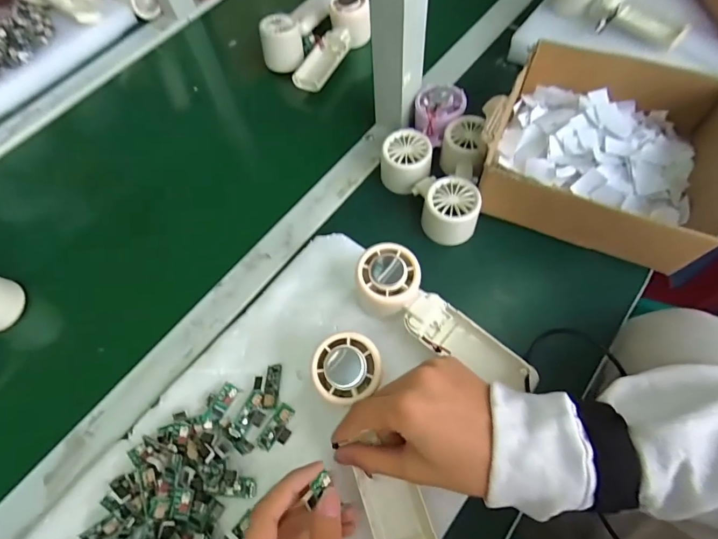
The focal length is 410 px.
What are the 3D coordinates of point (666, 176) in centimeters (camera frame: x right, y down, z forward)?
(31.4, -9.5, 42.3)

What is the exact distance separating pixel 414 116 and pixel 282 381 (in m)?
0.330

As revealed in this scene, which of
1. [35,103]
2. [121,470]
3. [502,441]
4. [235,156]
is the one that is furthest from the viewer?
[235,156]

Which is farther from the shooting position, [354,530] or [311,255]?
[311,255]

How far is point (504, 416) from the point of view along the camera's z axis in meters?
0.266

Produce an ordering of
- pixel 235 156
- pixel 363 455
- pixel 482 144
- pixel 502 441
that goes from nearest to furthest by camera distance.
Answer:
pixel 502 441
pixel 363 455
pixel 482 144
pixel 235 156

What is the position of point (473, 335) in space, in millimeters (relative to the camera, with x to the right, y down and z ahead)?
(97, 56, 356)

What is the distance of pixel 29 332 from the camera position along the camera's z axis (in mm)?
448

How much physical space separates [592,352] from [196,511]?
1.111ft

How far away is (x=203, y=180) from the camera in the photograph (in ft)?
2.835

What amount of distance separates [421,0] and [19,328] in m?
0.536

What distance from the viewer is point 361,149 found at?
49.1 cm

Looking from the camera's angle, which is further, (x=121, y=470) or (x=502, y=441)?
(x=121, y=470)

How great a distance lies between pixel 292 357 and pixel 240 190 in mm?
617

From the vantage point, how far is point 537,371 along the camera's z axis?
36.5 cm

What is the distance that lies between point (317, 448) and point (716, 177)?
42.4 cm

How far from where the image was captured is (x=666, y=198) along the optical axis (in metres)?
0.415

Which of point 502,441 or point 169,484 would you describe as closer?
point 502,441

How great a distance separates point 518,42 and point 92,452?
0.643 meters

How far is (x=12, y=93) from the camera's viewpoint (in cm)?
55.9

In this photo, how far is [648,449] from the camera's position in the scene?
9.66 inches

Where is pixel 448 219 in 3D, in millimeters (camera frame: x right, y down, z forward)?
(87, -49, 402)

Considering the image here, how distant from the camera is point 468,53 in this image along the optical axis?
1.810 ft
